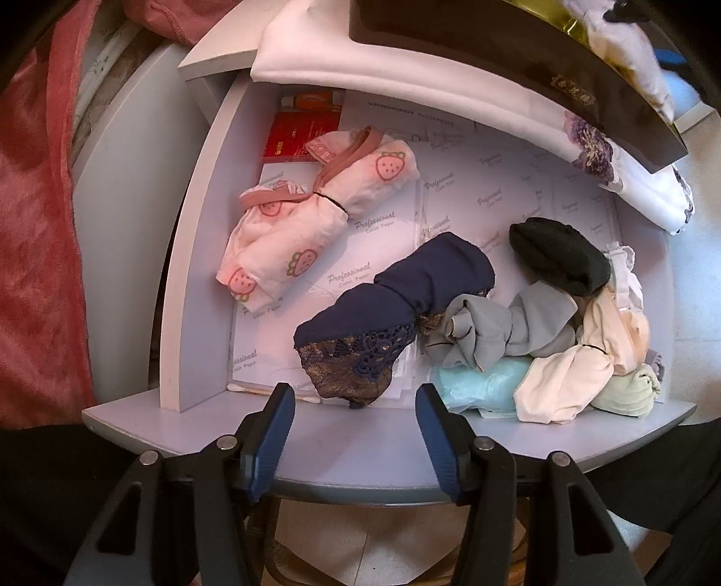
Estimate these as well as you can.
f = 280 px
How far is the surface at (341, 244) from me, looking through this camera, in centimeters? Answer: 22.3 cm.
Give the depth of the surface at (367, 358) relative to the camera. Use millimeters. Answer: 177 mm.
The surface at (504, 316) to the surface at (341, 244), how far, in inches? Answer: 5.4 in.
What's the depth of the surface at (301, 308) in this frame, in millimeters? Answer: 220 mm.
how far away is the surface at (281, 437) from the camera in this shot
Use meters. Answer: 0.092 m.
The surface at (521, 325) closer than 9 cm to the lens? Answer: No.
